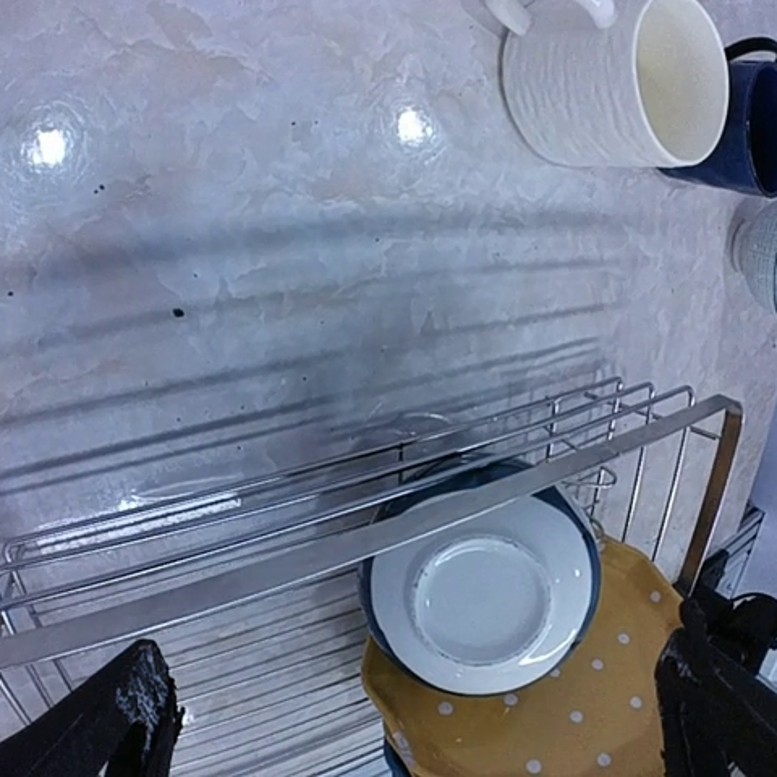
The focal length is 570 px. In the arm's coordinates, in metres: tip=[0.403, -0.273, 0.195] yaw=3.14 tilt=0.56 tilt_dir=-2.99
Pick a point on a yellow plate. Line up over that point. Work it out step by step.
Yellow plate: pixel (588, 719)
Spot straight below the gripper: (186, 378)
Gap right in the image ≈ 0.127 m
Gap up in the image ≈ -0.167 m
Image right, in the arm's axes = (cos(yaw), sin(yaw)) = (cos(3.14), sin(3.14)) = (-1.000, 0.002)
Image up, in the arm's axes = (-sin(yaw), cos(yaw)) = (-0.002, -1.000)
Move = gap right × image right + gap up × image up = 0.127 × (-1.000, 0.002) + (-0.167) × (-0.002, -1.000) = (-0.127, 0.167) m
Target = tip + move = (0.403, -0.273) + (-0.127, 0.167) = (0.276, -0.106) m
Distance to move = √((-0.127)² + 0.167²) = 0.210 m
Lined up before the move (within 0.02 m)? 0.210 ≥ 0.02, so no
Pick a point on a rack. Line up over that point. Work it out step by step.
Rack: pixel (232, 573)
Spot straight below the gripper: (186, 378)
Gap right in the image ≈ -0.013 m, ignoring height (the point only appears right of the landing spot because of the viewpoint)
Gap up in the image ≈ -0.030 m
Image right, in the arm's axes = (cos(yaw), sin(yaw)) = (cos(3.14), sin(3.14)) = (-1.000, 0.002)
Image up, in the arm's axes = (-sin(yaw), cos(yaw)) = (-0.002, -1.000)
Move = gap right × image right + gap up × image up = -0.013 × (-1.000, 0.002) + (-0.030) × (-0.002, -1.000) = (0.013, 0.030) m
Target = tip + move = (0.403, -0.273) + (0.013, 0.030) = (0.416, -0.243) m
Distance to move = √(0.013² + 0.030²) = 0.033 m
Lined up before the move (within 0.02 m)? 0.033 ≥ 0.02, so no
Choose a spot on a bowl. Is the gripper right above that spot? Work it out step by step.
Bowl: pixel (776, 251)
Spot straight below the gripper: (186, 378)
Gap right in the image ≈ 0.423 m
Gap up in the image ≈ 0.037 m
Image right, in the arm's axes = (cos(yaw), sin(yaw)) = (cos(3.14), sin(3.14)) = (-1.000, 0.002)
Image up, in the arm's axes = (-sin(yaw), cos(yaw)) = (-0.002, -1.000)
Move = gap right × image right + gap up × image up = 0.423 × (-1.000, 0.002) + 0.037 × (-0.002, -1.000) = (-0.423, -0.036) m
Target = tip + move = (0.403, -0.273) + (-0.423, -0.036) = (-0.020, -0.309) m
Distance to move = √((-0.423)² + (-0.036)²) = 0.425 m
Lined up (within 0.02 m)? 0.425 ≥ 0.02, so no
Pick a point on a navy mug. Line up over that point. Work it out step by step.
Navy mug: pixel (768, 149)
Spot straight below the gripper: (186, 378)
Gap right in the image ≈ 0.361 m
Gap up in the image ≈ 0.114 m
Image right, in the arm's axes = (cos(yaw), sin(yaw)) = (cos(3.14), sin(3.14)) = (-1.000, 0.002)
Image up, in the arm's axes = (-sin(yaw), cos(yaw)) = (-0.002, -1.000)
Move = gap right × image right + gap up × image up = 0.361 × (-1.000, 0.002) + 0.114 × (-0.002, -1.000) = (-0.361, -0.113) m
Target = tip + move = (0.403, -0.273) + (-0.361, -0.113) = (0.042, -0.386) m
Distance to move = √((-0.361)² + (-0.113)²) = 0.378 m
Lined up before the move (within 0.02 m)? 0.378 ≥ 0.02, so no
